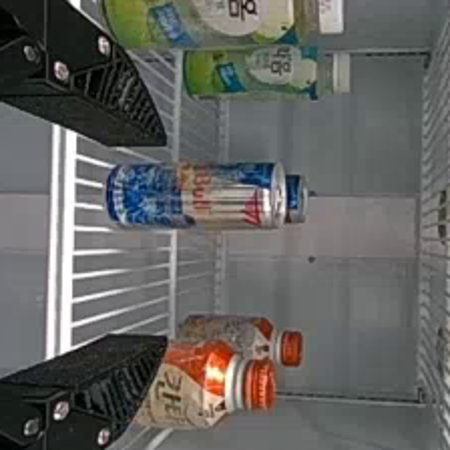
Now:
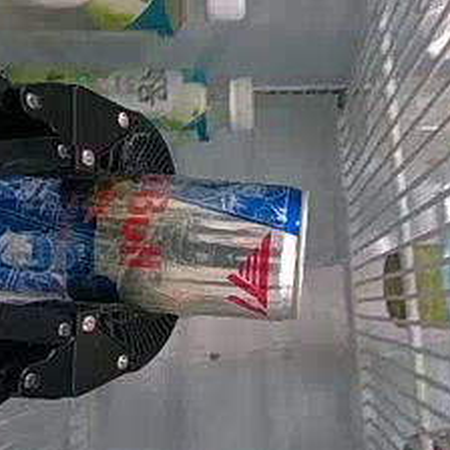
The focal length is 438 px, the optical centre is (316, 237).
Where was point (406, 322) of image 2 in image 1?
[445, 239]
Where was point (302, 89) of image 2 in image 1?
[394, 51]
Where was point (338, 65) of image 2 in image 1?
[424, 34]
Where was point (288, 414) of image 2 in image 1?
[362, 306]
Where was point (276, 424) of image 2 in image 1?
[353, 312]
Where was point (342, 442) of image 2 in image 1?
[401, 332]
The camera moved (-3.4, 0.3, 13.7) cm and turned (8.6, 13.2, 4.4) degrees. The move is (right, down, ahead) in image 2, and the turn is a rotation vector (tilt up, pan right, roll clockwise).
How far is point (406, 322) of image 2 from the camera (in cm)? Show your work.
In image 1: (445, 239)
Lens distortion: small
Without the rotation = (445, 239) rotated by (-8.6, -13.2, -4.4) degrees = (344, 298)
Parallax in x = 344 − 406 = -62 px
Pixels from centre = 344 − 316 = 28 px
Depth = (focal length × move right − pixels from centre × move ahead) / parallax = (438 × (-3.4) − 28 × 13.7) / (-62) = (-1489.2 − 383.6) / (-62) = -1872.8 / (-62) = 30.2 cm
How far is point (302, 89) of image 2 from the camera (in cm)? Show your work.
In image 1: (394, 51)
Lens distortion: small
Without the rotation = (394, 51) rotated by (-8.6, -13.2, -4.4) degrees = (280, 125)
Parallax in y = 125 − 89 = 36 px
Pixels from centre = 125 − 237 = -112 px
Depth = (focal length × move down − pixels from centre × move ahead) / parallax = (438 × 0.3 − (-112) × 13.7) / 36 = (131.4 − (-1534.4)) / 36 = 1665.8 / 36 = 46.3 cm
